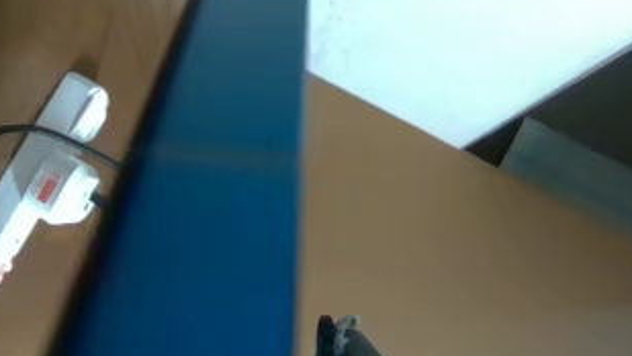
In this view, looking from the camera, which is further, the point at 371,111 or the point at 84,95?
the point at 371,111

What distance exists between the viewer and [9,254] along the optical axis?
49.2 cm

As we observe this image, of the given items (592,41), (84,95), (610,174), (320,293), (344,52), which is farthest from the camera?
(610,174)

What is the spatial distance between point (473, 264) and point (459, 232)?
0.04m

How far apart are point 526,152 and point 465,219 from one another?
140 millimetres

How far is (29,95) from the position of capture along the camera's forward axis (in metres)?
0.45

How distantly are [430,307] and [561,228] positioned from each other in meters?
0.20

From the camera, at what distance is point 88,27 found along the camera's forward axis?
0.48 m

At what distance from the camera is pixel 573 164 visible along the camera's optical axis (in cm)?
95.2

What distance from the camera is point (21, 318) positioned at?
698 mm

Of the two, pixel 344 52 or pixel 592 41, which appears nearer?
pixel 592 41

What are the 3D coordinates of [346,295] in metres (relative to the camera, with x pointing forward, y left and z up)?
(0.879, -0.036, -0.150)

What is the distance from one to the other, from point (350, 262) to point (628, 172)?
404 mm

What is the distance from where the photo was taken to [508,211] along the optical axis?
2.955 ft

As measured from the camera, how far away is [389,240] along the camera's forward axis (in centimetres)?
89.2

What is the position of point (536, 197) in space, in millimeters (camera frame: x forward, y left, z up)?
(905, -283, -23)

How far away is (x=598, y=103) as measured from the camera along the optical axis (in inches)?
34.16

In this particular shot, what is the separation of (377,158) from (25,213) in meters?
0.53

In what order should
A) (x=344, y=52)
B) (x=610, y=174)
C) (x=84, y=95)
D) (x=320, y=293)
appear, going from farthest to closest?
(x=610, y=174) → (x=320, y=293) → (x=344, y=52) → (x=84, y=95)

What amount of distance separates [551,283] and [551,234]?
6.2cm

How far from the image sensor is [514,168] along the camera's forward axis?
0.95m

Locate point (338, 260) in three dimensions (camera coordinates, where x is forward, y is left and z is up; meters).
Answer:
(0.886, -0.026, -0.106)

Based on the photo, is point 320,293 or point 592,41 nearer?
point 592,41
